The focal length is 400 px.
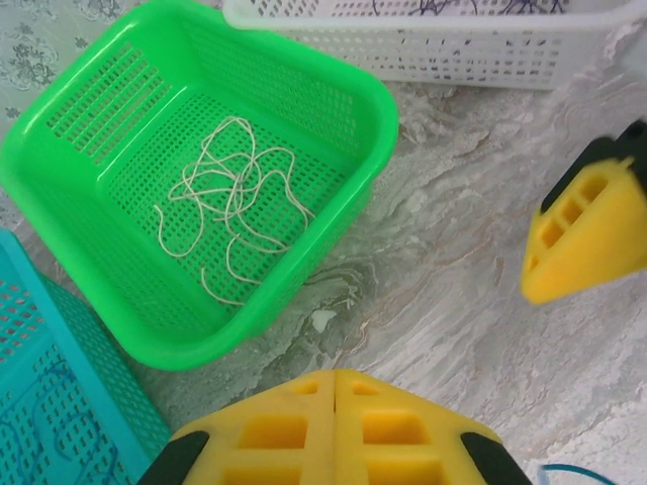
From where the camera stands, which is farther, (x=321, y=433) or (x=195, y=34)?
(x=195, y=34)

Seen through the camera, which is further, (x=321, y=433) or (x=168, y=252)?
(x=168, y=252)

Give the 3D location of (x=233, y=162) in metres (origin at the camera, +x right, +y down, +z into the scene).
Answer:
(-0.102, -0.087, 0.426)

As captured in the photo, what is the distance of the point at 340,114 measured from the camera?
34.2 centimetres

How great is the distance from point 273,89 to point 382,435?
37.4 centimetres

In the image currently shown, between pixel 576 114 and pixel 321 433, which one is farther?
pixel 576 114

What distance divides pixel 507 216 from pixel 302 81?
208 mm

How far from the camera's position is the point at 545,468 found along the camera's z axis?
0.25m

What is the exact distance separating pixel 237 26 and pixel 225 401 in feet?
1.09

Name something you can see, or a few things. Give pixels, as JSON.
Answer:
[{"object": "pale cream cable", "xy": [233, 192]}]

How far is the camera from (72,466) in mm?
345

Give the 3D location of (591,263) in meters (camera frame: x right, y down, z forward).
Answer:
(0.109, 0.008, 0.163)

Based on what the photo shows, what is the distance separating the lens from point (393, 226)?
13.82 inches

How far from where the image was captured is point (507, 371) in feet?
0.93

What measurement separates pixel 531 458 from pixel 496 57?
0.30m

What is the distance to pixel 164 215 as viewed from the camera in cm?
43.1

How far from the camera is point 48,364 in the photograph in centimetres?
39.6

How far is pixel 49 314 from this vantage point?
11.28 inches
